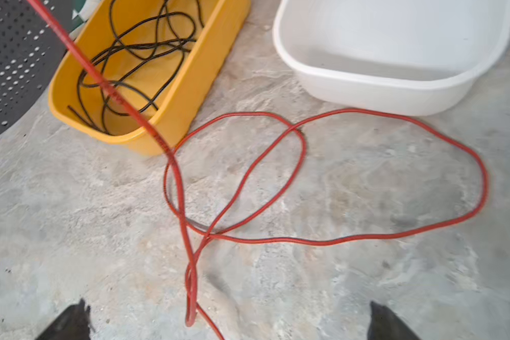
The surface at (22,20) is 20 centimeters above the table.
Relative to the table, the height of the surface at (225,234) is 0 centimeters.
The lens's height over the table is 29 centimeters.
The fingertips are 19 centimeters off the table.
